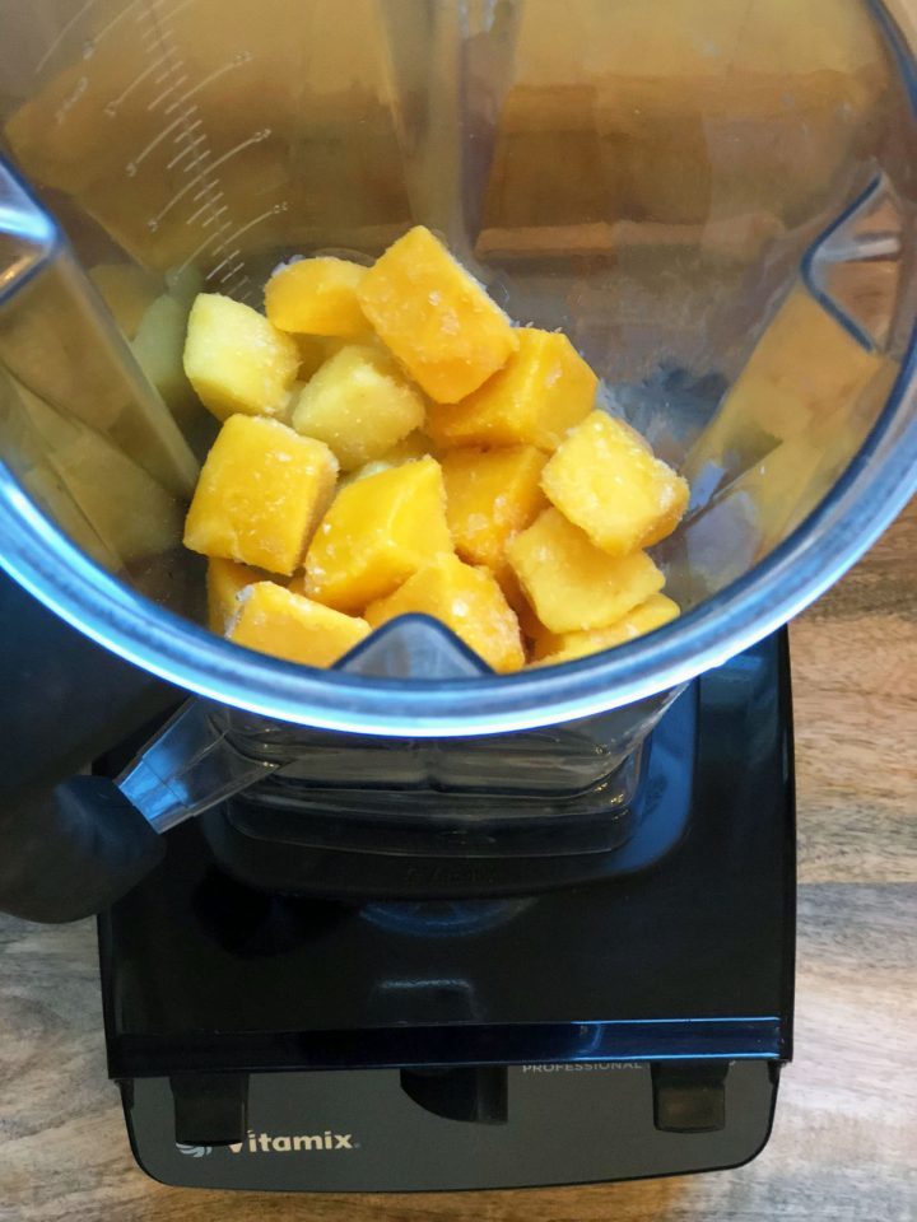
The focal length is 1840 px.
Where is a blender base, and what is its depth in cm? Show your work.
Position in the image: (476, 1001)
Opposite edges: (125, 1092), (792, 914)
Apparent size = √((792 - 125)² + (1092 - 914)²) = 690 px
Actual size ≈ 20.0 cm
Depth = focal length × actual size / apparent size = 1840 × 20.0 / 690 = 53.3 cm
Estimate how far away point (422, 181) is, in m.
0.560
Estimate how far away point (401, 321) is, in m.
0.514
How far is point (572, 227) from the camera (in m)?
0.554
